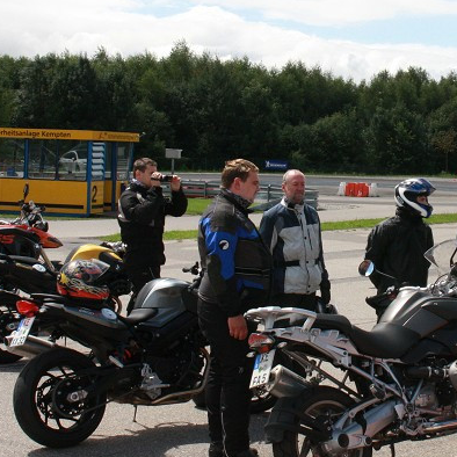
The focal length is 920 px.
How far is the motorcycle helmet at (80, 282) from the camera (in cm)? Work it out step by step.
Edge pixels: (57, 290), (109, 290)
True size: about 35.9 cm
Size in the image = 109 - 57 = 52 px
Depth = focal length * true size / size in the image = 920 * 35.9 / 52 = 635.2 cm
